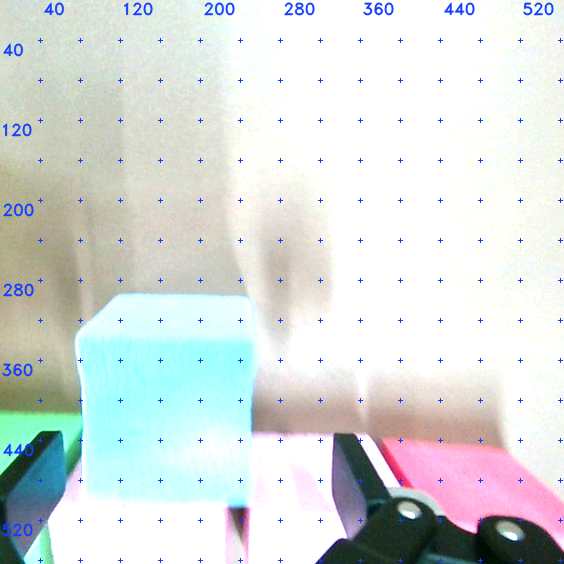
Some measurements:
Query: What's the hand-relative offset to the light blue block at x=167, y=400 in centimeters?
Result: left: 0.9, up: 2.7, back: 1.6
